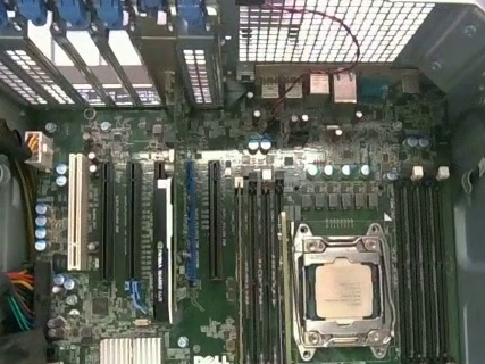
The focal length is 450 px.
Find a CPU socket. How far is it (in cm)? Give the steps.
Pixel: (344, 307)
Endpoints: (344, 237), (344, 346)
Size in pixels = 346 - 237 = 109 px
Physical size ≈ 8.2 cm
Depth = focal length * physical size / size in pixels = 450 * 8.2 / 109 = 33.9 cm
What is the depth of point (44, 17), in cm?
23.5
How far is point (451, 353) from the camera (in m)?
0.34
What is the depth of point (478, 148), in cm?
31.9
